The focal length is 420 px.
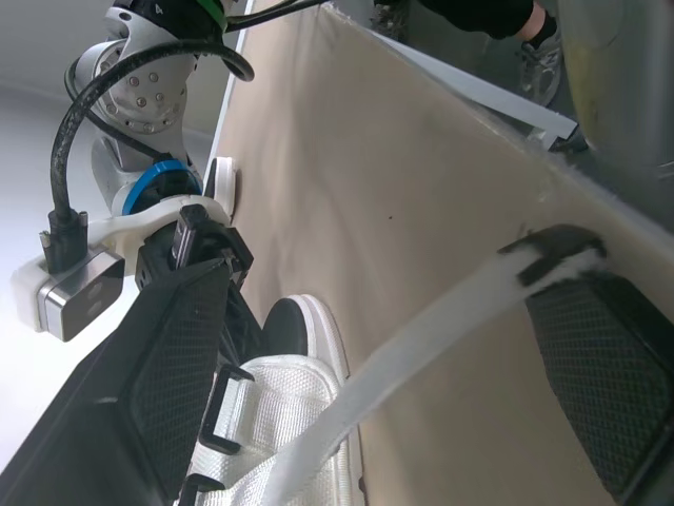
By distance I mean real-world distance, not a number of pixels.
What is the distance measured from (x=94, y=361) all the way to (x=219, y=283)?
0.035 metres

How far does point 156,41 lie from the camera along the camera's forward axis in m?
0.244

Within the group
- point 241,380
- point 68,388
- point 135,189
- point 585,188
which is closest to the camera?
point 68,388

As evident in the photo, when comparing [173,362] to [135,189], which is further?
[135,189]

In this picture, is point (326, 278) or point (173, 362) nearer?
point (173, 362)

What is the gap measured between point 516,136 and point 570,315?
4.8 centimetres

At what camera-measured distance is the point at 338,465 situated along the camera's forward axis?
15.2cm

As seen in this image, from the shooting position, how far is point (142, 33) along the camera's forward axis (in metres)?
0.239

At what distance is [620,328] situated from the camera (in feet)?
0.216

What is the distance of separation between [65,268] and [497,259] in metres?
0.194

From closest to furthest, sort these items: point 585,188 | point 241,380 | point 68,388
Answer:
point 68,388 < point 585,188 < point 241,380

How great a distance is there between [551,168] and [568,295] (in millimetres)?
30

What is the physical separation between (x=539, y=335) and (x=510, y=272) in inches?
0.54

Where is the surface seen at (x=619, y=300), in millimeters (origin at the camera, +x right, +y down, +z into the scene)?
(47, 8, 69)

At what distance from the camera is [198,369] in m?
0.077

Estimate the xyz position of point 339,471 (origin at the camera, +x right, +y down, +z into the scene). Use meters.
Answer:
(0.000, 0.081, 0.151)

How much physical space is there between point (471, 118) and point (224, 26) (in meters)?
0.228

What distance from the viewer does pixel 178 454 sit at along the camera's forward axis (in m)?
0.068

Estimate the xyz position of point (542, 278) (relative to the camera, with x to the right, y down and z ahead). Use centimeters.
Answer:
(4.0, 0.5, 8.1)

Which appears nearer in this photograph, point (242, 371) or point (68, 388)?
point (68, 388)

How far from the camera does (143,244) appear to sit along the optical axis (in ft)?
0.754

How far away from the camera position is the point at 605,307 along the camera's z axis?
0.069 meters

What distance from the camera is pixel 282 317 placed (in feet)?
0.760
